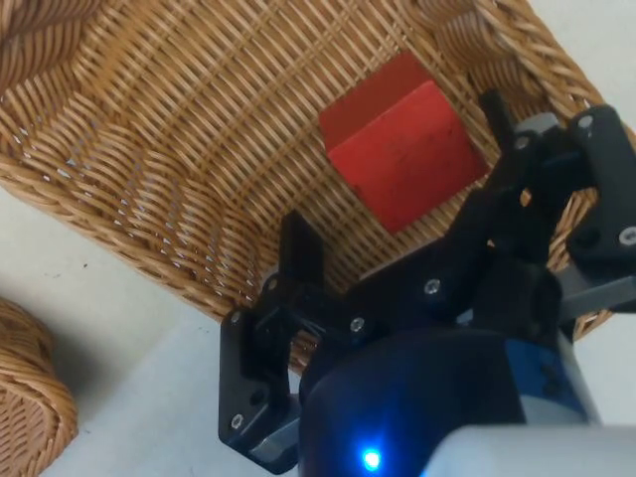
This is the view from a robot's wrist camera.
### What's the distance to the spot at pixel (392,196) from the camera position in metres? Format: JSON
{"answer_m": 0.25}

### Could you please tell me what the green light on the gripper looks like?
The light is actually blue, and glowing brightly.

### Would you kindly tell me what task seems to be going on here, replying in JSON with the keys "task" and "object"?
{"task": "picking up or placing a block in a basket", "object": "red block"}

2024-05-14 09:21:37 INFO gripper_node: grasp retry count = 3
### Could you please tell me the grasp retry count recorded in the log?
3 retries

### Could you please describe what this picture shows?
A black robotic gripper with a glowing blue light is held over a woven wicker basket containing a red block, with part of another wicker item at the left on a pale surface.

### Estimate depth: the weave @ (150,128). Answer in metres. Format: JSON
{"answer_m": 0.29}

